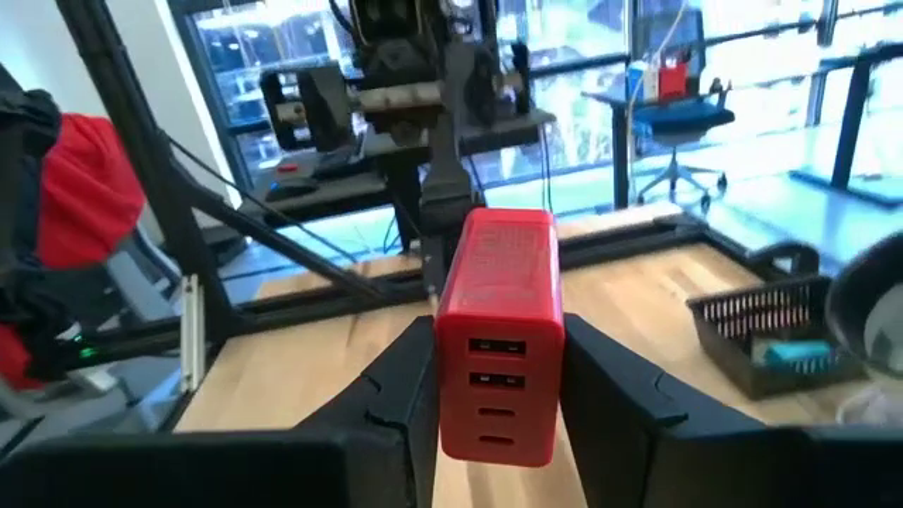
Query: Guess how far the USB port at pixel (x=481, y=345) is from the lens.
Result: 9.1 centimeters
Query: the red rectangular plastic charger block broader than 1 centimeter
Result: yes
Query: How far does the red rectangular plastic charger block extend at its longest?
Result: 6.4 centimeters
